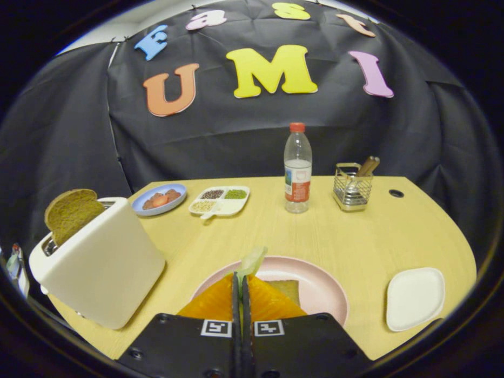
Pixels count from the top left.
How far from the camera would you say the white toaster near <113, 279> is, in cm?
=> around 15.7 cm
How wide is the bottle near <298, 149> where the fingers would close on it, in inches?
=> around 2.4 in
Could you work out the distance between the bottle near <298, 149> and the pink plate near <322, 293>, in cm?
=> around 31.8 cm
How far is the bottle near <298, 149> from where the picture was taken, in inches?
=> around 13.8 in
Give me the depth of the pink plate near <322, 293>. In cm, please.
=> around 19.4 cm
